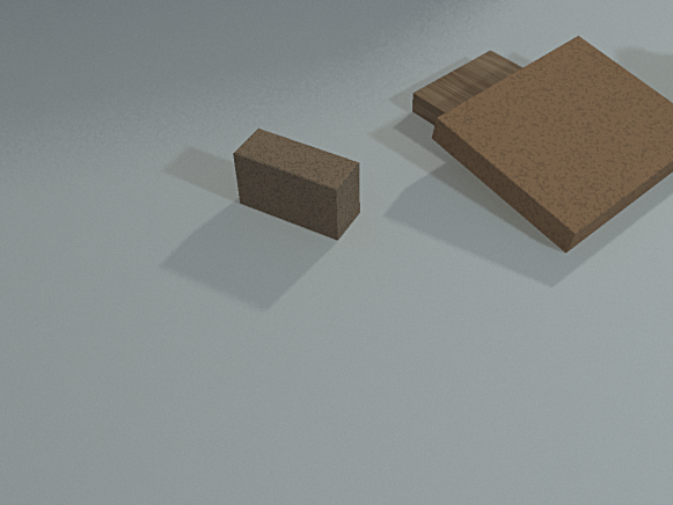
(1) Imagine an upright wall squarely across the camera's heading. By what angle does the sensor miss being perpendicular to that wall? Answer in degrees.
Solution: About 44 deg.
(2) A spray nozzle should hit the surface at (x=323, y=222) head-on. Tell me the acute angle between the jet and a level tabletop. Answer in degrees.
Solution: About 0 deg.
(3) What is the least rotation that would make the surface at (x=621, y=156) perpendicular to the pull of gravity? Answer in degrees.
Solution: About 10 deg.
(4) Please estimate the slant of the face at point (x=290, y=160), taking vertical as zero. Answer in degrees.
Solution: About 90 deg.
